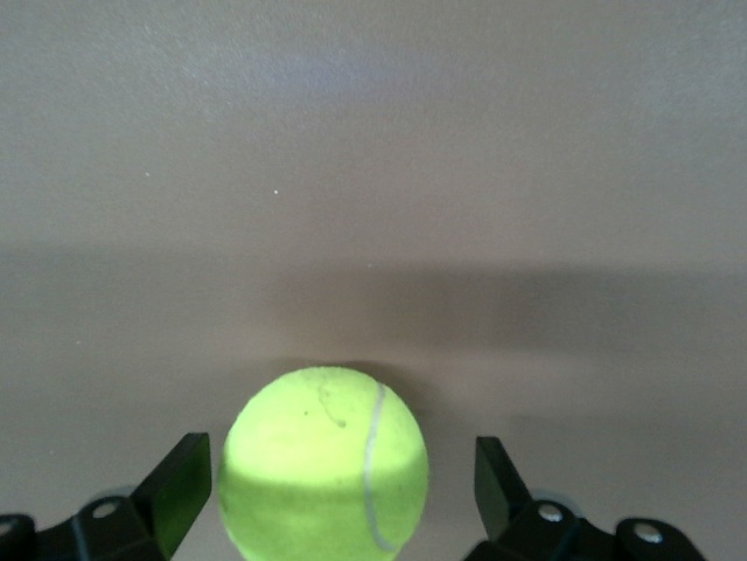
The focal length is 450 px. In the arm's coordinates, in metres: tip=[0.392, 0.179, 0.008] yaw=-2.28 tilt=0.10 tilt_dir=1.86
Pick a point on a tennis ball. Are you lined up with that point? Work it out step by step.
Tennis ball: at (323, 463)
Where the gripper would land: (346, 447)
Offset right in the image ≈ -0.003 m
Offset up in the image ≈ 0.014 m, after correcting for the viewing angle (in raw pixels, the point is below the landing spot)
Image right, in the arm's axes = (cos(yaw), sin(yaw)) = (cos(-2.28), sin(-2.28)) = (-0.651, -0.759)
Image up, in the arm's axes = (-sin(yaw), cos(yaw)) = (0.759, -0.651)
Move = offset right * image right + offset up * image up = -0.003 * (-0.651, -0.759) + 0.014 * (0.759, -0.651) = (0.013, -0.007) m
Target = tip + move = (0.392, 0.179) + (0.013, -0.007) = (0.405, 0.172) m
Length of the move = sqrt(0.013^2 + (-0.007)^2) = 0.015 m
Lined up (within 0.02 m)? 0.015 < 0.02, so yes
